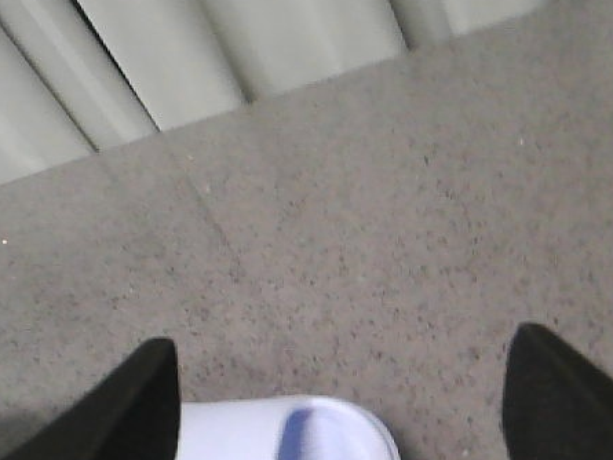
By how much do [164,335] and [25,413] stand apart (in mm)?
95

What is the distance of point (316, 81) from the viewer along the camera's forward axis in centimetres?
63.9

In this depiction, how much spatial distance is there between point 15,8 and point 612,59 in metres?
0.52

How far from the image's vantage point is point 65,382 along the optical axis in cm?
44.3

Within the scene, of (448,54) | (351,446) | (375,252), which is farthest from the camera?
(448,54)

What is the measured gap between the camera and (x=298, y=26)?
0.62 meters

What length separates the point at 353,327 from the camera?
0.38 meters

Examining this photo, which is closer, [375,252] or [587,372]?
[587,372]

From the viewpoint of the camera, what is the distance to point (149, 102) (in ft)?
2.19

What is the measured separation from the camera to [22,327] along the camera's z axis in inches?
20.12

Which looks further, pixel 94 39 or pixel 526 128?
pixel 94 39

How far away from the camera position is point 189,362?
41.0 cm

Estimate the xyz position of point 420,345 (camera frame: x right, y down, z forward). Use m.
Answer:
(0.059, 0.060, 0.350)

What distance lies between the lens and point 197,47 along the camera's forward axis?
62.9cm

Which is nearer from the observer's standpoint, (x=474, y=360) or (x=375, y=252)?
(x=474, y=360)

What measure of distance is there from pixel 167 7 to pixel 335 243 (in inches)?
11.89

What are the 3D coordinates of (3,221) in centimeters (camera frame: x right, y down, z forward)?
(-28.8, -0.9, 66.4)

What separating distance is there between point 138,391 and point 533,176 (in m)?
0.36

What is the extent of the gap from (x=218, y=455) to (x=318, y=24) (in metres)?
0.42

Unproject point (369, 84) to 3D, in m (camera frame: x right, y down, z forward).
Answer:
(0.056, -0.129, 0.591)

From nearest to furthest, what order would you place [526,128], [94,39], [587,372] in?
1. [587,372]
2. [526,128]
3. [94,39]

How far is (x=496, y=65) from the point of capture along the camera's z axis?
53.2cm

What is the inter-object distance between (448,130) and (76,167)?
1.302 ft
